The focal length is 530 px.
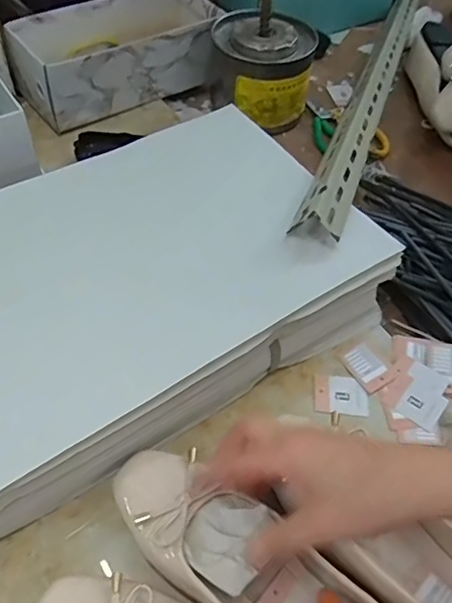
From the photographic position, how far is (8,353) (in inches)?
19.62

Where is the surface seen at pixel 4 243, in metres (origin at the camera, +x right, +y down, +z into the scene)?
(-0.215, -0.056, 0.509)

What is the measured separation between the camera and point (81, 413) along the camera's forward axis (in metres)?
0.51

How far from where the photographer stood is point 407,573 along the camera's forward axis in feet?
1.28

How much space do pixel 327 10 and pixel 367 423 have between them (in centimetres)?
76.3

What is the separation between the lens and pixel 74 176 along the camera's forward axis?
51.9cm

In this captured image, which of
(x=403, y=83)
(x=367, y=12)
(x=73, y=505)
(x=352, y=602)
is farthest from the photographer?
(x=367, y=12)

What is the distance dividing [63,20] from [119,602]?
67.7 centimetres

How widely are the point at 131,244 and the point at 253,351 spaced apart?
17.6cm

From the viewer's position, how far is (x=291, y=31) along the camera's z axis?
688 mm

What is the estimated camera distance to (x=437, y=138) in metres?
0.75

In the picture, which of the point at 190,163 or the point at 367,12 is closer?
the point at 190,163

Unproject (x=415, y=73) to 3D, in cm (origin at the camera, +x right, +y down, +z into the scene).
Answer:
(29.0, -34.9, 80.9)

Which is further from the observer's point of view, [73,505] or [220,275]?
[220,275]

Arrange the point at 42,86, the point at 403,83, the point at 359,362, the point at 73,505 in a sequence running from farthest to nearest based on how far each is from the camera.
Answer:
the point at 403,83 > the point at 42,86 > the point at 359,362 > the point at 73,505

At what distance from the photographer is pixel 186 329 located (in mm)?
534

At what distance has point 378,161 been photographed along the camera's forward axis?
0.73 metres

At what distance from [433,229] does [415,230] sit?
0.074 ft

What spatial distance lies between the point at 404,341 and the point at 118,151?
337mm

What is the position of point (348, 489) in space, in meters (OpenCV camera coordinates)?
(0.071, 0.109, 0.307)

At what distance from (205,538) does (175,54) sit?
60.1 cm

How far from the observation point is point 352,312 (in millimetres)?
508
